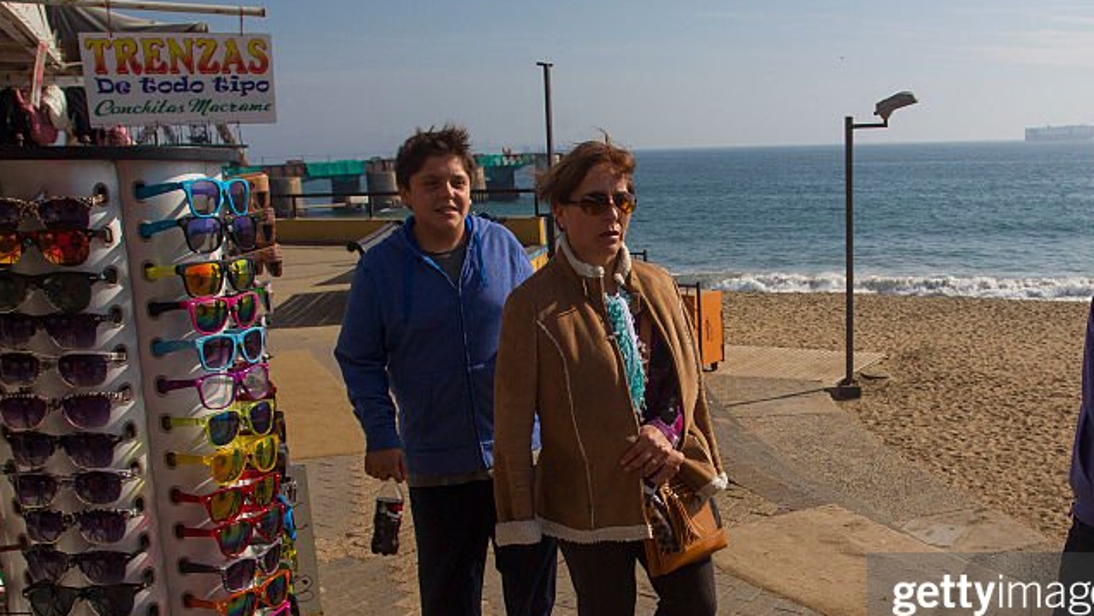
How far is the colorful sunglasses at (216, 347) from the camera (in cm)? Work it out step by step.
Endpoints: (153, 356), (266, 344)
True size ≈ 21.4 cm
Apparent size = √((266 − 153)² + (356 − 344)²) = 114 px
Focal length ≈ 1120 px
Depth = focal length × true size ÷ apparent size = 1120 × 21.4 ÷ 114 = 210.2 cm
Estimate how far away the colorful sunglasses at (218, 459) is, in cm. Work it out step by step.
Endpoints: (168, 468), (279, 444)
True size ≈ 21.6 cm
Apparent size = √((279 − 168)² + (468 − 444)²) = 114 px
Depth = focal length × true size ÷ apparent size = 1120 × 21.6 ÷ 114 = 212.2 cm
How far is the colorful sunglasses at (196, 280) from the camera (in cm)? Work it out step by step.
Endpoints: (150, 285), (264, 280)
True size ≈ 20.8 cm
Apparent size = √((264 − 150)² + (285 − 280)²) = 114 px
Depth = focal length × true size ÷ apparent size = 1120 × 20.8 ÷ 114 = 204.4 cm
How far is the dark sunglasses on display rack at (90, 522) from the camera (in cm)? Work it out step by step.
Endpoints: (27, 530), (144, 520)
True size ≈ 20.8 cm
Apparent size = √((144 − 27)² + (530 − 520)²) = 117 px
Depth = focal length × true size ÷ apparent size = 1120 × 20.8 ÷ 117 = 199.1 cm
